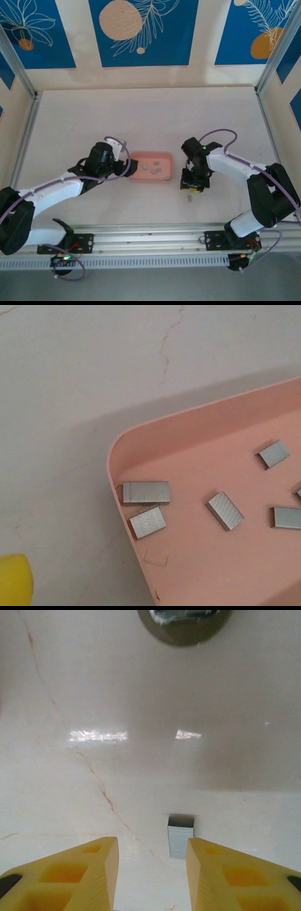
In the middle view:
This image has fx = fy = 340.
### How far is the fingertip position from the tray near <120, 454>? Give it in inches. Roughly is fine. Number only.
3

